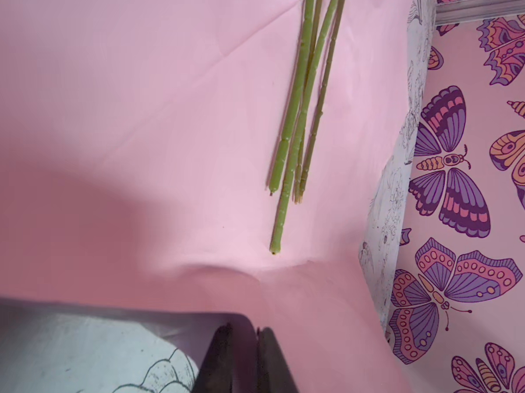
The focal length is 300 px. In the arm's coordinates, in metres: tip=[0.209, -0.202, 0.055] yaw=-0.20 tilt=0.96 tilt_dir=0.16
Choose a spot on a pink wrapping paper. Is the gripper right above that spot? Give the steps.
Pink wrapping paper: at (66, 63)
Spot straight below the gripper: (150, 297)
Error right in the image ≈ -0.026 m
Error up in the image ≈ 0.082 m
Image right, in the arm's axes = (cos(yaw), sin(yaw)) = (cos(-0.20), sin(-0.20)) = (0.980, -0.199)
Image up, in the arm's axes = (-sin(yaw), cos(yaw)) = (0.199, 0.980)
Move = error right × image right + error up × image up = -0.026 × (0.980, -0.199) + 0.082 × (0.199, 0.980) = (-0.009, 0.086) m
New position = tip + move = (0.209, -0.202) + (-0.009, 0.086) = (0.200, -0.116) m
Distance to move = √((-0.009)² + 0.086²) = 0.086 m
Lined up (within 0.02 m)? 0.086 ≥ 0.02, so no
